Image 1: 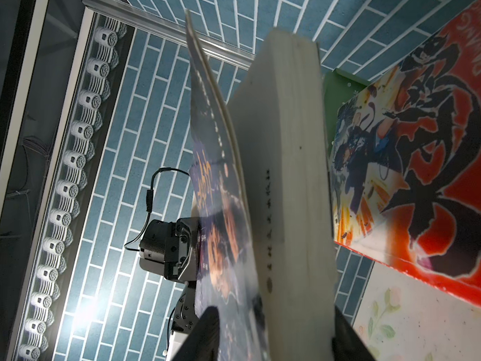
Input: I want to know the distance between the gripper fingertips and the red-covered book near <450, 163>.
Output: 0.118 metres
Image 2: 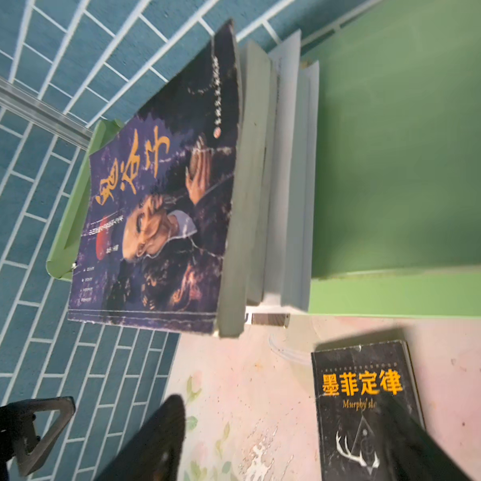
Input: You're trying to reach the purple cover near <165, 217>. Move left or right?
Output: left
